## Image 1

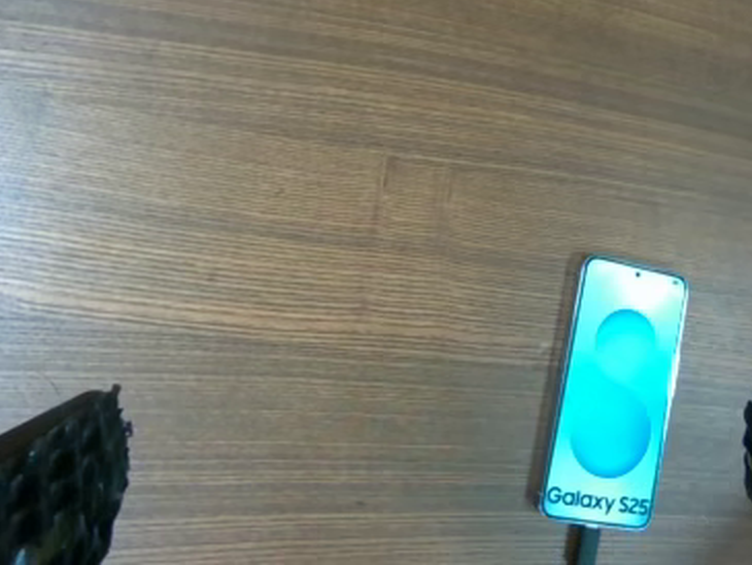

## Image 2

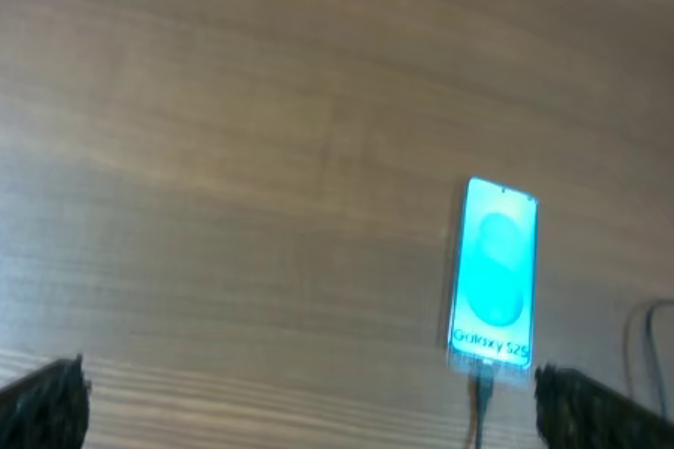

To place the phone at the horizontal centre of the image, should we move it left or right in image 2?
left
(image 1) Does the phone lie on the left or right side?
right
